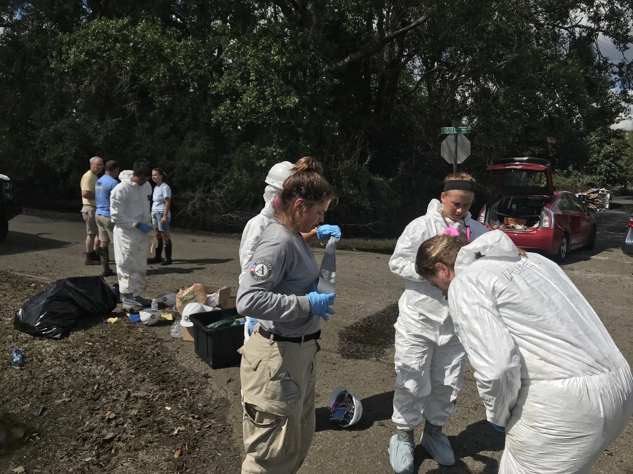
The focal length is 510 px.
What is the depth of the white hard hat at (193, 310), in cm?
560.5
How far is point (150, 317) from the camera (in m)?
6.05
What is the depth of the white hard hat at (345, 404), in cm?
386.7
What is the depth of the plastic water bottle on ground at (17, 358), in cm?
496.1
